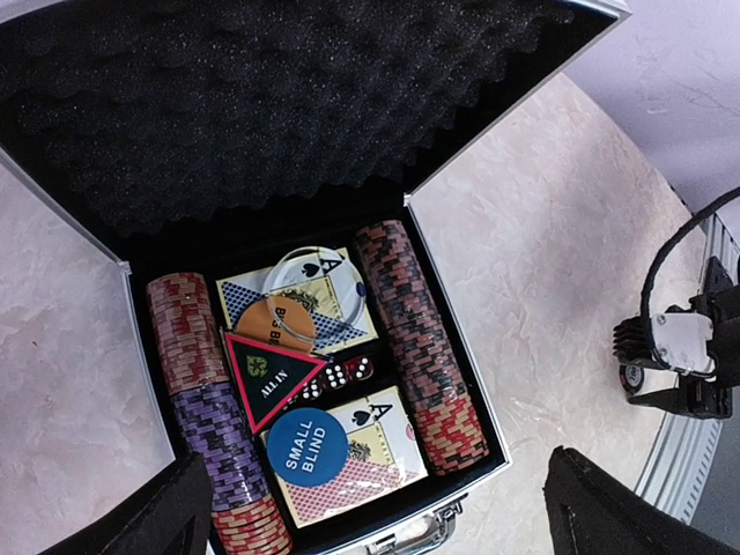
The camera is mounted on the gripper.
With 4.4 cm more along my pointing direction, would I still be short of the blue button @ (x=306, y=442)? True or false?
=> true
hmm, the case @ (x=183, y=172)... left of my hand or right?
=> left
Give me the side offset to the blue button @ (x=306, y=442), measured from the fingertips.
=> left by 3.9 cm
Going 30 cm along the direction the fingers point: short of the case @ (x=183, y=172) still? True or false?
=> false
From the gripper's perspective, how far above or below its aim is the case @ (x=183, y=172)?
=> up by 5.5 cm
